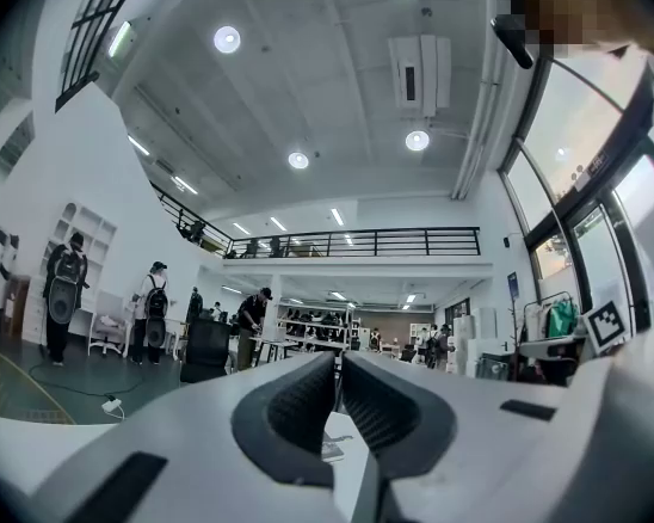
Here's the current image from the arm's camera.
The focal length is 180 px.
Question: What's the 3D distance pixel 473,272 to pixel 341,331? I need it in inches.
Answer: 134.9 in.

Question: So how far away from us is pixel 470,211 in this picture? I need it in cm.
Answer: 391.4 cm.

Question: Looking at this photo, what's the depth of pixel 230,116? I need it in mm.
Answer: 4060 mm.

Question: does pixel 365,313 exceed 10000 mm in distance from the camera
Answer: No.

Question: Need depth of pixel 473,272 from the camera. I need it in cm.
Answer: 323.5 cm.

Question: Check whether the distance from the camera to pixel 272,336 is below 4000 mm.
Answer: Yes.

